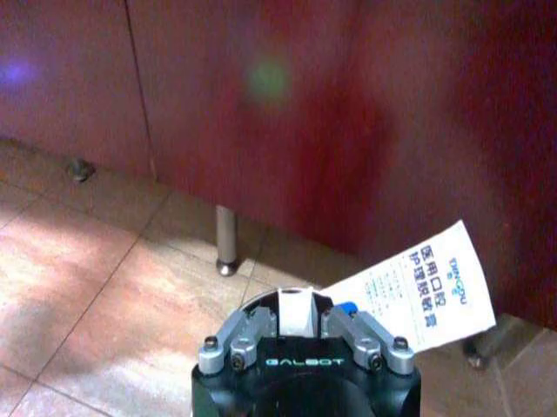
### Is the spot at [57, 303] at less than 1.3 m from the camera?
yes

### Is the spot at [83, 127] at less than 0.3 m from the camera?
no

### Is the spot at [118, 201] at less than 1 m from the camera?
yes

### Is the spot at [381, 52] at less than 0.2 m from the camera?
no

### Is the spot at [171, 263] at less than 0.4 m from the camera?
no

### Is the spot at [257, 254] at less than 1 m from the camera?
yes

